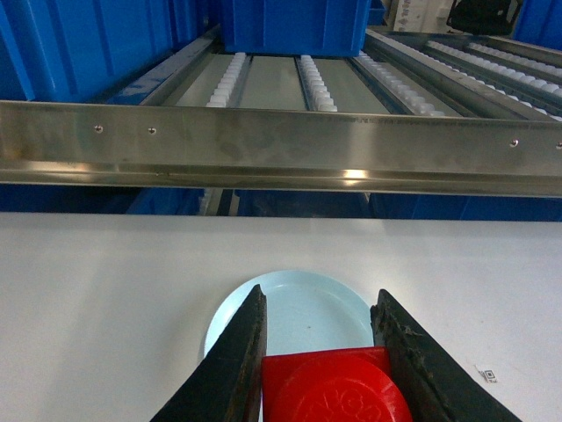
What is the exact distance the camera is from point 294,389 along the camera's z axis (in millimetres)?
71

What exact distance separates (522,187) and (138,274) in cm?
50.2

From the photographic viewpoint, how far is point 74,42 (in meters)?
0.378

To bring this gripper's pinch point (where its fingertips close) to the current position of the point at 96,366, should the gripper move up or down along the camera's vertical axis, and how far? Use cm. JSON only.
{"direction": "down", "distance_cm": 12.1}

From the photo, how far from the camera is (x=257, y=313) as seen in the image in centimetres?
8.4

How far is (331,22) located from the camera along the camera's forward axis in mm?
761

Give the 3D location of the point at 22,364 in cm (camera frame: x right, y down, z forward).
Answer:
(-25.6, 14.1, 34.5)

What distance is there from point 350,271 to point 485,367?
0.177m

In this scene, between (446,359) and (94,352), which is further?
(94,352)

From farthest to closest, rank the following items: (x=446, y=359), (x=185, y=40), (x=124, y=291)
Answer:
(x=185, y=40) → (x=124, y=291) → (x=446, y=359)

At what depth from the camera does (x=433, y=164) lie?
1.394ft

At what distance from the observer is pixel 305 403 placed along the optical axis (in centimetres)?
6.8

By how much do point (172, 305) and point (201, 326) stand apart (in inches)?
1.79

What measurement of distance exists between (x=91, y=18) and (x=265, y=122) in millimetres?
246

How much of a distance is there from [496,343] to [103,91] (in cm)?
55.3

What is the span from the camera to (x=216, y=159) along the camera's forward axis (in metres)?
0.406

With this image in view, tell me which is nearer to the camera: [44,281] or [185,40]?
[44,281]

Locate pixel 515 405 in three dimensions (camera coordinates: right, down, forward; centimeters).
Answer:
(22.5, 18.2, 34.5)

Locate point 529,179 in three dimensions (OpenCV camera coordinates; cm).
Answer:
(31.4, -5.2, 45.4)

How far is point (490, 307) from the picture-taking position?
43.1 cm

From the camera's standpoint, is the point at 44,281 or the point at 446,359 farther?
the point at 44,281

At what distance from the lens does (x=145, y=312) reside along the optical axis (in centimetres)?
39.3

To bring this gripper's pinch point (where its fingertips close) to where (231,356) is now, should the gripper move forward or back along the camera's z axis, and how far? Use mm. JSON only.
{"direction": "back", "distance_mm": 31}

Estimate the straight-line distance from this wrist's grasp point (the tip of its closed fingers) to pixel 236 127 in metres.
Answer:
0.314

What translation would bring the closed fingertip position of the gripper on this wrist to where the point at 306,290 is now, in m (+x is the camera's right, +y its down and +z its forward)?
(0.016, 0.061, 0.318)

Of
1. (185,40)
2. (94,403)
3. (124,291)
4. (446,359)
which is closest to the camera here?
(446,359)

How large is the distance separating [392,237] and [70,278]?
42.1 cm
